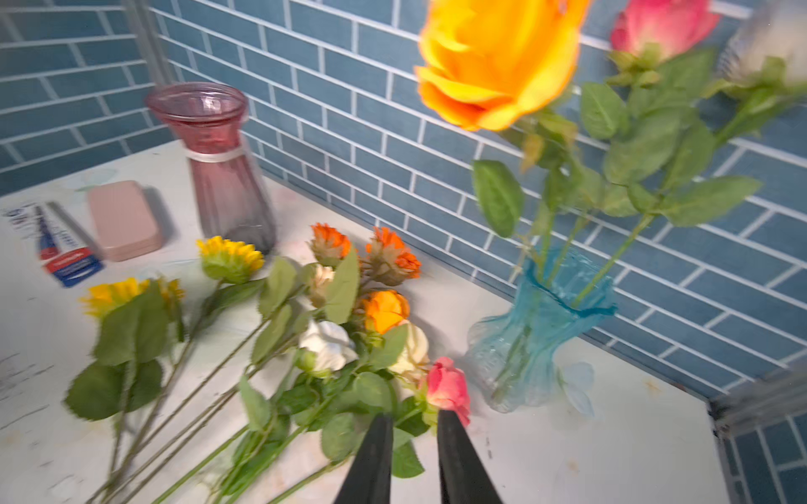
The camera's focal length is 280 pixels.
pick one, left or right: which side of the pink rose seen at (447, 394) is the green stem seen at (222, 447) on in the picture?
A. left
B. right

A

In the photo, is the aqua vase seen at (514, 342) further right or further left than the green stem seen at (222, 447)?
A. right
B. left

A

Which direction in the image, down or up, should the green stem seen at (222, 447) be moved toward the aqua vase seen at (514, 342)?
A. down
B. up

B

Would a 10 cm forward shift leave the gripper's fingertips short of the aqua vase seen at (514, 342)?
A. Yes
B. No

A

